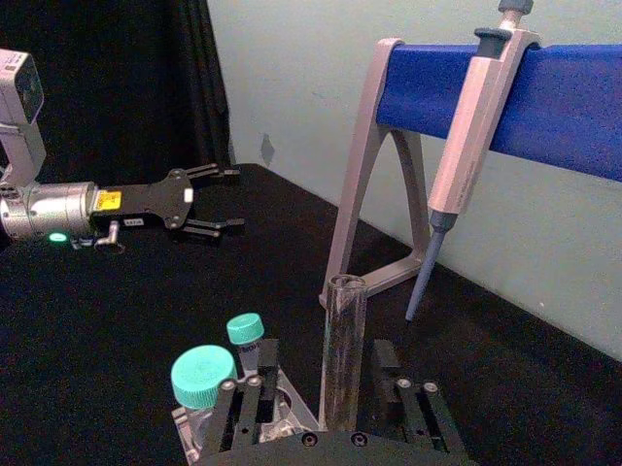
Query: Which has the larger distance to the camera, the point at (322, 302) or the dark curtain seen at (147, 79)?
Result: dark curtain seen at (147, 79)
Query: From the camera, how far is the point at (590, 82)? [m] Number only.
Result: 0.211
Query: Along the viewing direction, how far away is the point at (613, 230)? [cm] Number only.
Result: 32.6
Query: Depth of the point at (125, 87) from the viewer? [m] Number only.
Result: 0.871
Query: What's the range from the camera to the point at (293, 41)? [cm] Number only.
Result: 64.3
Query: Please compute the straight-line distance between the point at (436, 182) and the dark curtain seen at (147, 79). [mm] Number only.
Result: 847
